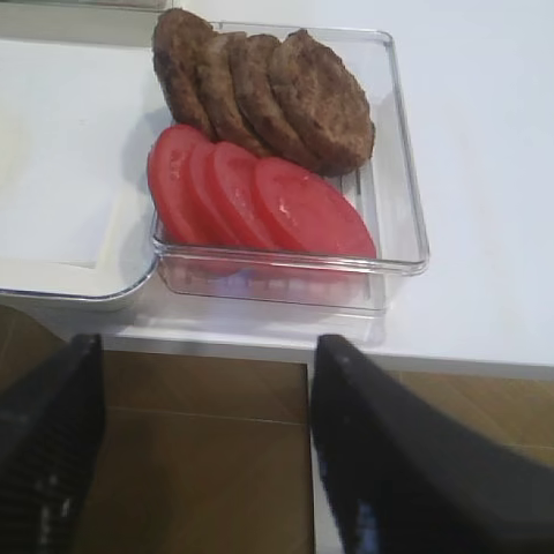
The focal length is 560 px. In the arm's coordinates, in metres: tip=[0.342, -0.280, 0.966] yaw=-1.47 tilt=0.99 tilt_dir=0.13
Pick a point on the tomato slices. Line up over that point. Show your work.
Tomato slices: at (260, 202)
Spot straight below the gripper: (220, 516)
Offset right in the image ≈ 0.022 m
Offset up in the image ≈ 0.134 m
Image right, in the arm's axes = (cos(yaw), sin(yaw)) = (cos(-1.47), sin(-1.47)) = (0.101, -0.995)
Image up, in the arm's axes = (-sin(yaw), cos(yaw)) = (0.995, 0.101)
Move = offset right · image right + offset up · image up = 0.022 · (0.101, -0.995) + 0.134 · (0.995, 0.101) = (0.136, -0.008) m
Target = tip + move = (0.342, -0.280) + (0.136, -0.008) = (0.478, -0.288) m
Length of the move = √(0.136² + (-0.008)²) = 0.136 m
Lined up before moving (within 0.02 m)? 0.136 ≥ 0.02, so no
